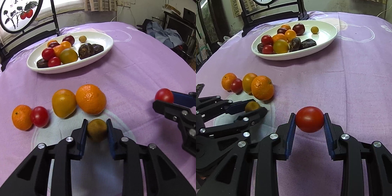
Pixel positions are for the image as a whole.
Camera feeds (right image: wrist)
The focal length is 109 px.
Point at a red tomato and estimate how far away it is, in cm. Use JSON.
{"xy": [309, 119], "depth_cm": 10.6}
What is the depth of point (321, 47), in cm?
22.4
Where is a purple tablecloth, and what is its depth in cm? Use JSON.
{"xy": [371, 92], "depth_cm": 16.3}
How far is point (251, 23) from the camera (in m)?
0.482
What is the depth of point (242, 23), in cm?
107.5
